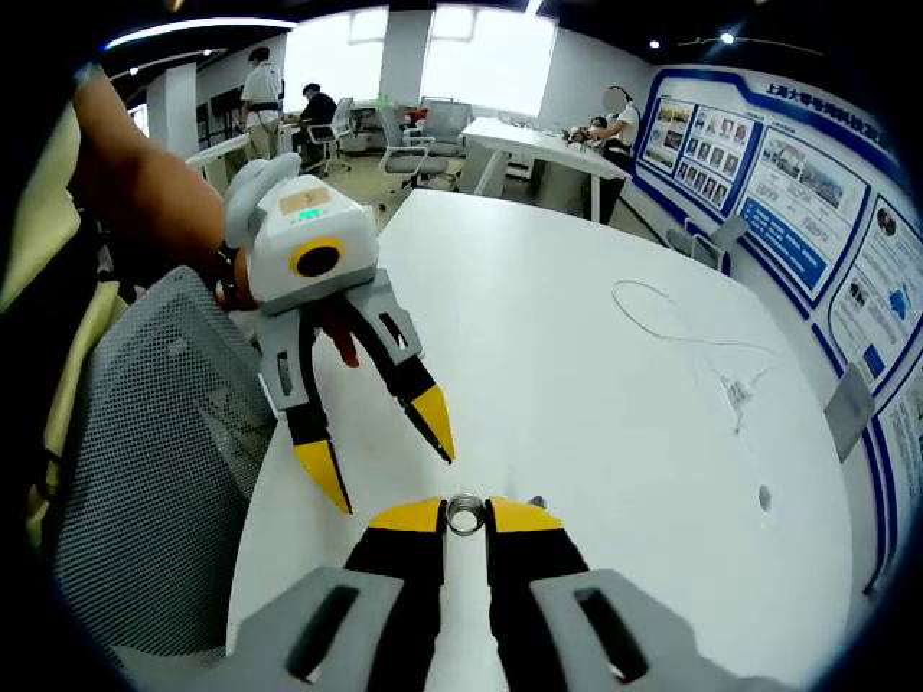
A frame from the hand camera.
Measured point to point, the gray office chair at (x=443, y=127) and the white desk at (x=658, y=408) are 3255 millimetres apart.
